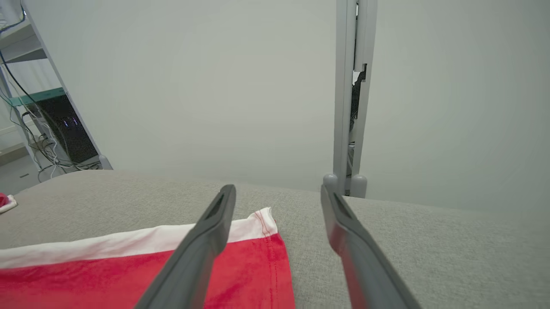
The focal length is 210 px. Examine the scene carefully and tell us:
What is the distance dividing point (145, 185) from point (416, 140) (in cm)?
55.2

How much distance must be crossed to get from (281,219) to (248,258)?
0.075m

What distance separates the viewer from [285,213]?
0.263 metres

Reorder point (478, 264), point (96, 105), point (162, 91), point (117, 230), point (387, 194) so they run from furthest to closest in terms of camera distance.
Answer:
point (96, 105) → point (162, 91) → point (387, 194) → point (117, 230) → point (478, 264)

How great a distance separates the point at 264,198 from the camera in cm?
29.8

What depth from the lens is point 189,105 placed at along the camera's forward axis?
615mm

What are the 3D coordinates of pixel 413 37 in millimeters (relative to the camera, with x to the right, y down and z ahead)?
(252, -244, 373)

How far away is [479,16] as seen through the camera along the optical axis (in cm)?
32.5

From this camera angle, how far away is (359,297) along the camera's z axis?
0.063 m

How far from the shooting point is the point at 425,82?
1.317ft

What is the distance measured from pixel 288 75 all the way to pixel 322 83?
7.9 cm

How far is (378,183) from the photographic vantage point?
1.799 ft

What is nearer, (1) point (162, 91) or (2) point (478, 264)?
(2) point (478, 264)

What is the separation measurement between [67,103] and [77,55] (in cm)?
105.0

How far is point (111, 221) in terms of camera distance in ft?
0.902

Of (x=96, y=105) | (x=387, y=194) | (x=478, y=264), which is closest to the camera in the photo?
(x=478, y=264)

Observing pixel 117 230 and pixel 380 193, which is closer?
pixel 117 230

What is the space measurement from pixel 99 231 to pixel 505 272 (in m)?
0.421

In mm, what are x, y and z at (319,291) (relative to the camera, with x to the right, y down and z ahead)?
(36, 95, 167)

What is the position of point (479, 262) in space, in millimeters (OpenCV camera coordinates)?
(180, 80, 178)

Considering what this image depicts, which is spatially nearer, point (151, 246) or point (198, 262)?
point (198, 262)

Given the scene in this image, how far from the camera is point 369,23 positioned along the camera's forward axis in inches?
15.26

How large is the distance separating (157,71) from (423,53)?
0.643 m
